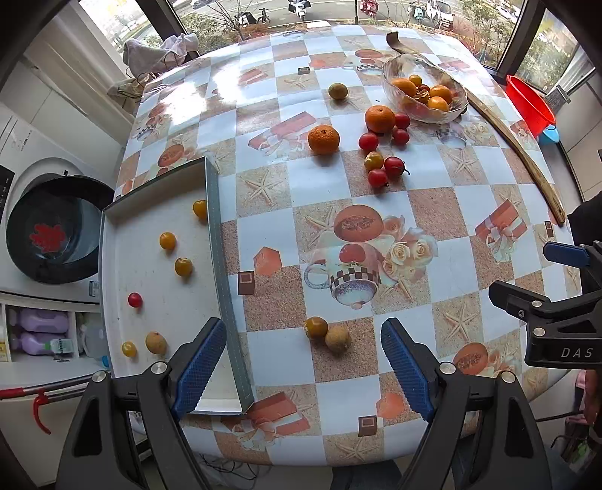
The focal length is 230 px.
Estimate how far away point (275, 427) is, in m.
0.207
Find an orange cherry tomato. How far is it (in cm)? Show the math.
Position in the image: (316, 327)
Edge pixels: (316, 316), (316, 340)
Size in pixels = 340 − 316 = 24 px
Actual size ≈ 2.3 cm
Depth = focal length × actual size / size in pixels = 230 × 2.3 / 24 = 22.0 cm
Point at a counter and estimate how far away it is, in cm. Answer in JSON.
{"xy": [433, 211], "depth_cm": 23.2}
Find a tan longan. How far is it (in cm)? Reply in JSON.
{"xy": [338, 339], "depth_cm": 20.2}
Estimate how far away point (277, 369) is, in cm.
22.5
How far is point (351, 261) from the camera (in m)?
0.235
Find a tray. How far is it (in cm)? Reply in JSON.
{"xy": [216, 241], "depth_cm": 23.8}
